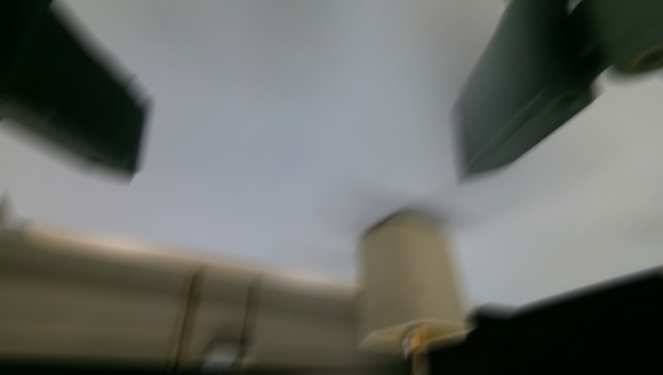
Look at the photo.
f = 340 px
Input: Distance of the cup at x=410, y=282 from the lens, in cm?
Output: 30.5 cm.
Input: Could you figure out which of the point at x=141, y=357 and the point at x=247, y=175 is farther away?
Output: The point at x=141, y=357.
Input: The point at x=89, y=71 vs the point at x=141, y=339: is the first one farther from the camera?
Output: No.
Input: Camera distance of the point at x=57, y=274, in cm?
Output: 125.1 cm.
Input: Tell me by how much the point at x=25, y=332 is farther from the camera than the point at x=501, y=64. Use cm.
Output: 106.7 cm.
